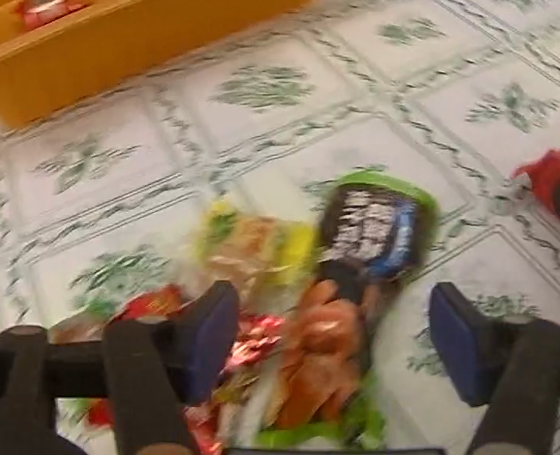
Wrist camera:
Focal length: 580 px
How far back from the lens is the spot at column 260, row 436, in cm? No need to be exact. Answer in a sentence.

The spot at column 260, row 436 is at a depth of 18 cm.

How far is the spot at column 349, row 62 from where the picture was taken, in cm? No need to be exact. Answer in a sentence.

The spot at column 349, row 62 has a depth from the camera of 31 cm.

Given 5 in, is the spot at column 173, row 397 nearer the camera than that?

yes

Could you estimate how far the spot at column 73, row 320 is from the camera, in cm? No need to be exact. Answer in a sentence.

From the viewpoint of this photo, the spot at column 73, row 320 is 21 cm away.

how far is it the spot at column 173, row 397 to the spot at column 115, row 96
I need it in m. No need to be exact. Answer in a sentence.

The segment joining the spot at column 173, row 397 and the spot at column 115, row 96 has a length of 0.26 m.

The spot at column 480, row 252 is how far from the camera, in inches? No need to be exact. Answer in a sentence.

Looking through the camera, the spot at column 480, row 252 is about 9 in away.

